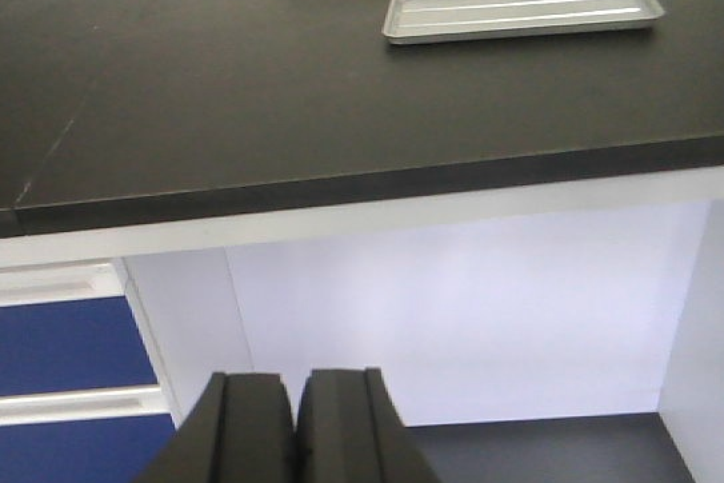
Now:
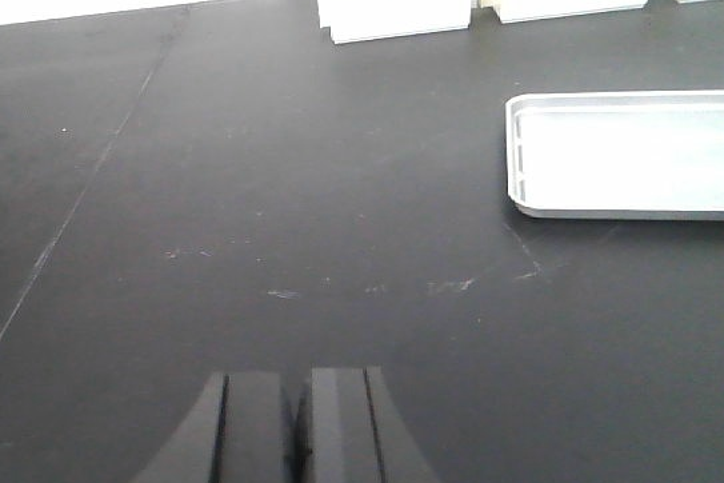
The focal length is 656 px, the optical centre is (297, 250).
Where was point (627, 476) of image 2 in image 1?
[413, 127]
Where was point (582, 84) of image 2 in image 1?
out of view
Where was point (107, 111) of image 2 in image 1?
[125, 16]
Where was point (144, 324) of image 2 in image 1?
[165, 103]
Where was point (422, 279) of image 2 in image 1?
[327, 74]
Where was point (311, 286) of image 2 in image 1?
[263, 82]
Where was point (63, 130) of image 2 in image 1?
[95, 28]
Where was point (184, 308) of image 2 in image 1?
[188, 96]
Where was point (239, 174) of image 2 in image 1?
[220, 40]
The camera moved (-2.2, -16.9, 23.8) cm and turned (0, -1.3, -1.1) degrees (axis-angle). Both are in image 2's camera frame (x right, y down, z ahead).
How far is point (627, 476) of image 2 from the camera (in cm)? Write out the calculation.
In image 1: (413, 127)
Lens distortion: small
With the camera's turn undone = (413, 127) rotated by (0, 1.3, 1.1) degrees = (431, 129)
Disparity in y = 129 - 476 = -347 px
Pixels from centre = 129 - 250 = -121 px
Depth = (focal length * move down - pixels from centre * move ahead) / disparity = (656 * (-16.9) - (-121) * 23.8) / (-347) = (-11086.4 - (-2879.8)) / (-347) = -8206.6 / (-347) = 23.7 cm
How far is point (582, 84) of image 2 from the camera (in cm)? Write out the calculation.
In image 1: out of view, so can't triangulate
Depth ~ 48.9 cm
